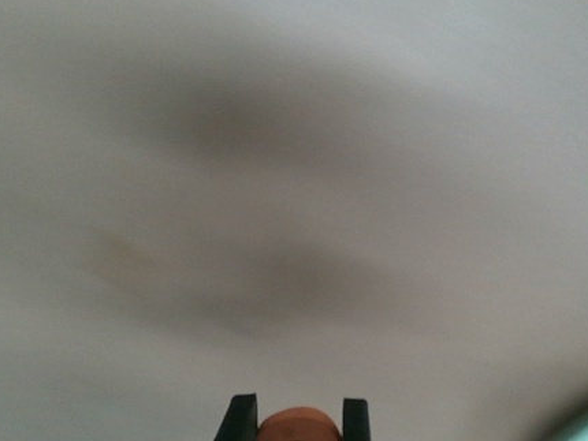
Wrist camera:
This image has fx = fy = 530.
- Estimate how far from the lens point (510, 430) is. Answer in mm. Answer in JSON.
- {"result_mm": 267}
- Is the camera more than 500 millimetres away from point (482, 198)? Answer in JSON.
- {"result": false}
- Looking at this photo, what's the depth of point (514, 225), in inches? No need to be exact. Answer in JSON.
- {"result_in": 9}
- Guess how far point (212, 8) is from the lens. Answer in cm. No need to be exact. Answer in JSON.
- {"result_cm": 21}
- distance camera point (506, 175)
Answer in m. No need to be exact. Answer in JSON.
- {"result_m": 0.23}
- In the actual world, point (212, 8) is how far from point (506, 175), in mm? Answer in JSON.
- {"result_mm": 141}
